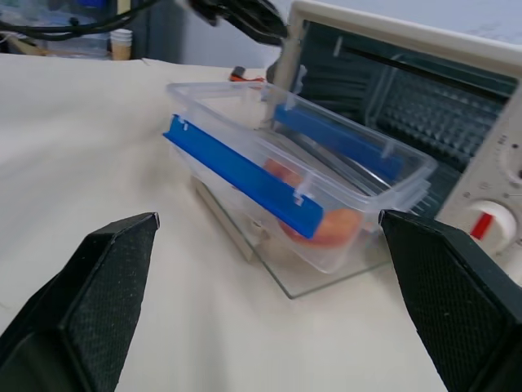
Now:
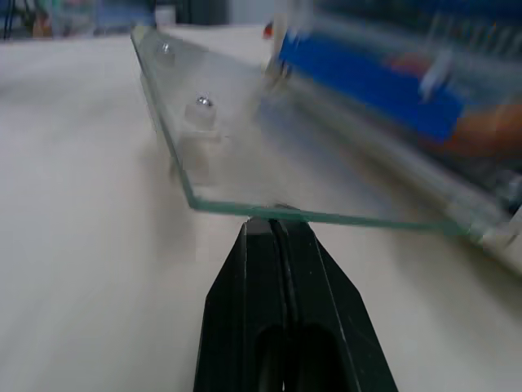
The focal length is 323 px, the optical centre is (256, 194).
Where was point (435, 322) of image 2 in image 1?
[388, 292]
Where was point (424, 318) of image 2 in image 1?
[383, 290]
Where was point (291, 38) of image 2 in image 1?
[284, 110]
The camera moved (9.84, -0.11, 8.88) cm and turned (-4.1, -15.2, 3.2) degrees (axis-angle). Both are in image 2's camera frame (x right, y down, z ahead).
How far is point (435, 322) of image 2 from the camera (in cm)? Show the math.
Match in image 1: (388, 292)
Lens distortion: small
Without the rotation = (388, 292) rotated by (4.1, 15.2, -3.2) degrees = (505, 270)
Shift in x = 505 - 435 = 70 px
Pixels from centre = 505 - 256 = 249 px
Depth = (focal length * move right - pixels from centre * move ahead) / shift = (323 * 9.84 - 249 * 8.88) / 70 = (3178.32 - 2211.12) / 70 = 967.2 / 70 = 13.8 cm
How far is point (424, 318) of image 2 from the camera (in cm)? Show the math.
Match in image 1: (383, 290)
Lens distortion: small
Without the rotation = (383, 290) rotated by (4.1, 15.2, -3.2) degrees = (498, 268)
Shift in x = 498 - 424 = 74 px
Pixels from centre = 498 - 256 = 242 px
Depth = (focal length * move right - pixels from centre * move ahead) / shift = (323 * 9.84 - 242 * 8.88) / 74 = (3178.32 - 2148.96) / 74 = 1029.36 / 74 = 13.9 cm
